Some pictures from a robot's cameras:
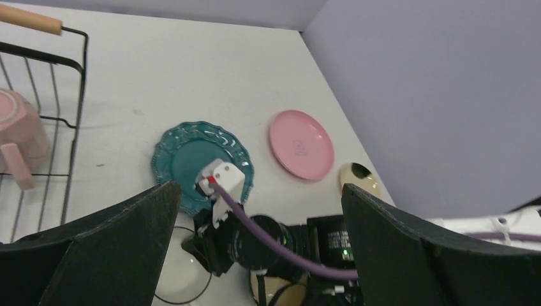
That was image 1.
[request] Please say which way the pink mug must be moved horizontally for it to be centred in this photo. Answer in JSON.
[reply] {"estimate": "right"}
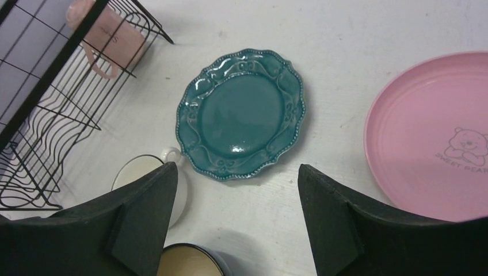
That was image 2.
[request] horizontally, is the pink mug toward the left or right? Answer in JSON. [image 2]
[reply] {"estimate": "left"}
